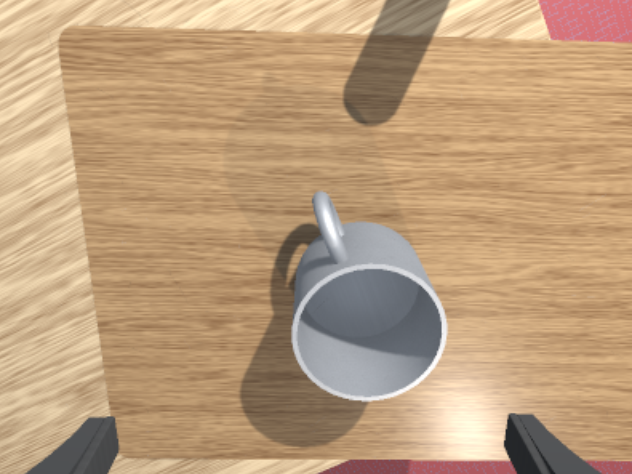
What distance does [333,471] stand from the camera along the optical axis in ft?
4.281

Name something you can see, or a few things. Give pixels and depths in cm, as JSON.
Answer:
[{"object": "mug", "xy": [364, 309], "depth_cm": 38.9}]

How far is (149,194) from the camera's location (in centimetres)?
36.5

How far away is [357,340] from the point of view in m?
0.393

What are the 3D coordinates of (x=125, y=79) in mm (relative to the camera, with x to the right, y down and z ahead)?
(-117, -97, 341)

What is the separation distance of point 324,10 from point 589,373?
1.080ft

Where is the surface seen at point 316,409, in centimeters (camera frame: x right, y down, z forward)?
(0.0, 13.6, 42.2)

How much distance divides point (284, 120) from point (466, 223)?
0.465 ft

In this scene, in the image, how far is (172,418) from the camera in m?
0.424

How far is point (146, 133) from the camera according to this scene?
352mm

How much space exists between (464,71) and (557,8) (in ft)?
2.539

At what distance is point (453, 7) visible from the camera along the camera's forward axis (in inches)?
12.95

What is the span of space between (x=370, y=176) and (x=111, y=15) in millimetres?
185

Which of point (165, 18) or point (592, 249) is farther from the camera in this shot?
point (592, 249)

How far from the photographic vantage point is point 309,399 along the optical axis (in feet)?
1.375

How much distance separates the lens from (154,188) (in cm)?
36.3
